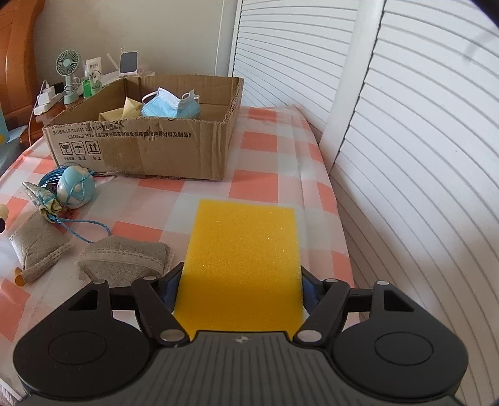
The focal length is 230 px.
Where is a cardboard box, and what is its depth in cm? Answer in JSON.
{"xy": [141, 147], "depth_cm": 23.4}
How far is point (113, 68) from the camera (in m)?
0.734
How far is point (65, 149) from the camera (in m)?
0.231
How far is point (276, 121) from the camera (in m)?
0.416
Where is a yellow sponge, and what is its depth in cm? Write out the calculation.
Pixel: (241, 276)
Opposite edges: (183, 269), (300, 267)
Apparent size = √((300 − 183)² + (269 − 267)²) = 117 px
Real size ≈ 6.2 cm
Distance from the camera = focal length × real size / apparent size = 230 × 6.2 / 117 = 12.2 cm
